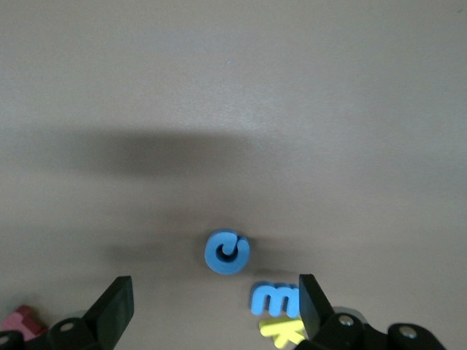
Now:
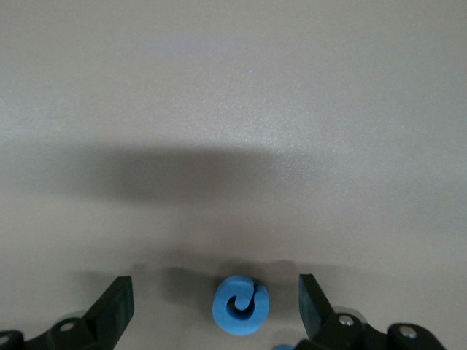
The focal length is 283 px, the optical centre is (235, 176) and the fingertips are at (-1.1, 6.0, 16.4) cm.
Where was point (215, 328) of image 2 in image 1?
[207, 270]
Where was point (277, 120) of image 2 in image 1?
[252, 102]
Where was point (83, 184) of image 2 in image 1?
[92, 161]
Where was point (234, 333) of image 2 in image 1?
[222, 273]
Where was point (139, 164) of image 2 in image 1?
[139, 142]
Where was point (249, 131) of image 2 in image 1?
[229, 112]
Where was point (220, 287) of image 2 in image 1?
[210, 238]
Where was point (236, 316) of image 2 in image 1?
[223, 259]
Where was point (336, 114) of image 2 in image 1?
[299, 96]
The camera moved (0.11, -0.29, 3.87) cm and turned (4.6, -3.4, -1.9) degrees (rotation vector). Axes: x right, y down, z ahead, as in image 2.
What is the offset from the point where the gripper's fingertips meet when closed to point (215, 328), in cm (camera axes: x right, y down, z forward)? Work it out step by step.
Same point in image 1: (207, 270)
Lens distortion: small
Without the rotation = (207, 270) rotated by (-4.6, 3.4, 1.9) degrees = (220, 295)
Parallax in y = 295 - 328 = -33 px
Pixels from centre = 295 - 176 = 119 px
Depth = (focal length * move down - pixels from centre * move ahead) / parallax = (283 * (-0.29) - 119 * 3.87) / (-33) = (-82.07 - 460.53) / (-33) = -542.6 / (-33) = 16.4 cm
Right of the camera ≈ -1.1 cm
Down from the camera ≈ 8.9 cm
From the fingertips = (right, down, depth) - fingertips = (-1.1, 8.9, 16.4) - (-1.1, 6.0, 16.4) = (0.0, 2.9, 0.0) cm
Is that point where the fingertips would close? no
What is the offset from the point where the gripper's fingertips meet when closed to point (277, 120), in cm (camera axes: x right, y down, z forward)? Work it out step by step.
Same point in image 1: (252, 102)
Lens distortion: small
Without the rotation = (252, 102) rotated by (-4.6, 3.4, 1.9) degrees = (271, 126)
Parallax in x = 271 - 277 = -6 px, too small to triangulate
Depth by eye ≈ 16.0 cm
Right of the camera = (x - centre x) * depth / focal length = (277 - 235) * 16.0 / 283 = 2.4 cm
Down from the camera = (y - centre y) * depth / focal length = (120 - 176) * 16.0 / 283 = -3.2 cm
From the fingertips = (right, down, depth) - fingertips = (2.4, -3.2, 16.0) - (-1.1, 6.0, 16.4) = (3.5, -9.2, -0.4) cm
Is that point where the fingertips would close? no
